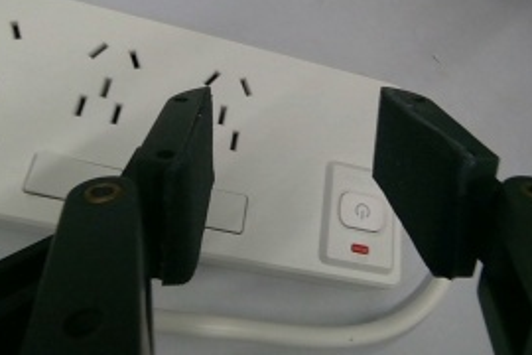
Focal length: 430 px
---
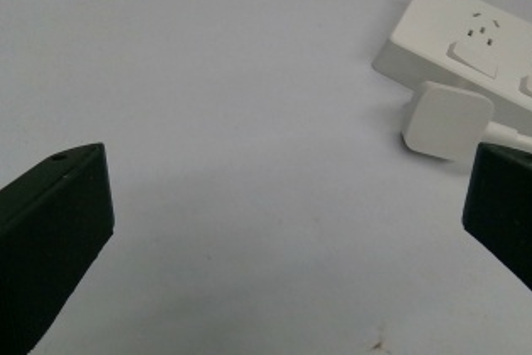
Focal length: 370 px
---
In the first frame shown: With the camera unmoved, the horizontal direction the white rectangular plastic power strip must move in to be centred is right.
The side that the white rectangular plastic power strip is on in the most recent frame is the right.
